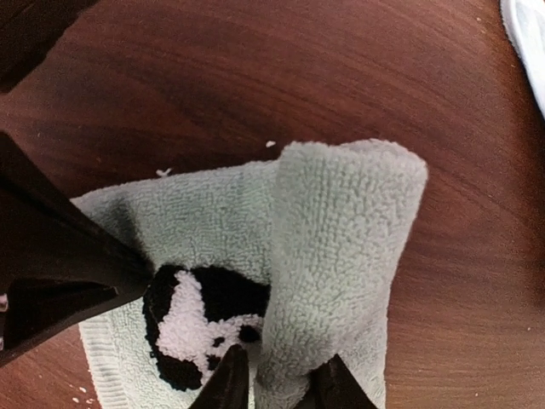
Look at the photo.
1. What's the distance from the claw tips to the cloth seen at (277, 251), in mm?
Something like 43 millimetres.
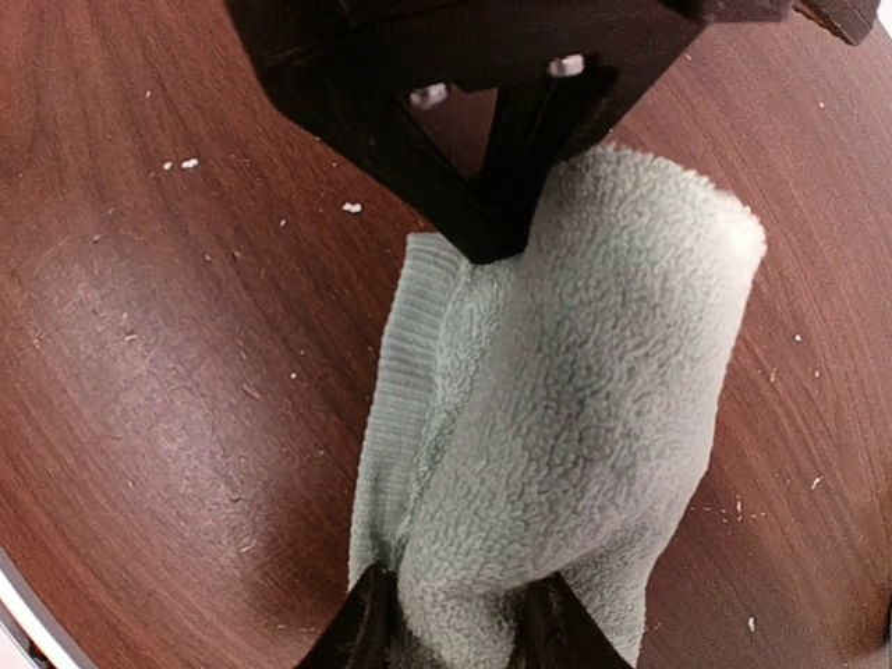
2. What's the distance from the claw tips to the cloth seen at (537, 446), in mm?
Something like 38 millimetres.
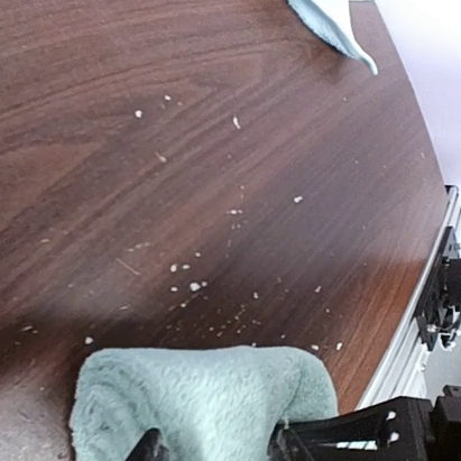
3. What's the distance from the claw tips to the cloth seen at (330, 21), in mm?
Something like 313 millimetres.
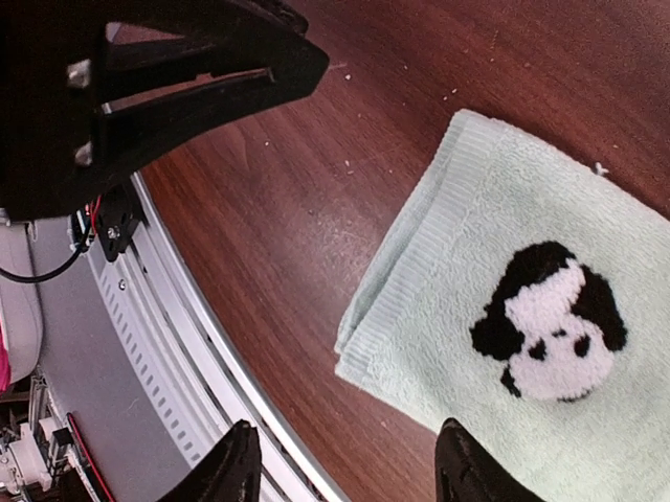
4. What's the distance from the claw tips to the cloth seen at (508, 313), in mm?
Something like 81 millimetres.
